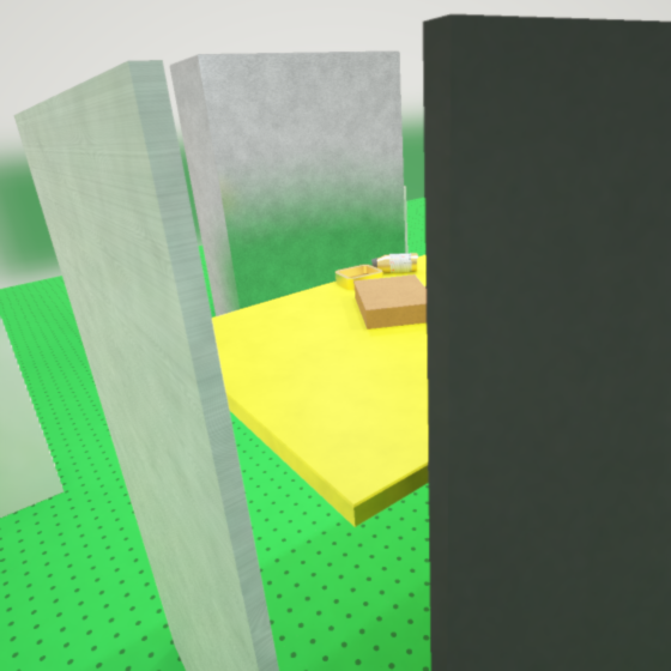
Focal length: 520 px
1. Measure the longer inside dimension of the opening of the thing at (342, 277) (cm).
7.6 cm.
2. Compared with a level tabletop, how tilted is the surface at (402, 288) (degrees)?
0°.
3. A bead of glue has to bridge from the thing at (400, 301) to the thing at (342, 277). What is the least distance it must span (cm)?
5.4 cm.
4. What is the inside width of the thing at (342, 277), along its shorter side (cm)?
6.7 cm.
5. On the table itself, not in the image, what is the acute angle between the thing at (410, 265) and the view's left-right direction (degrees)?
5°.
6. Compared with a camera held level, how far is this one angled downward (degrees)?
23°.
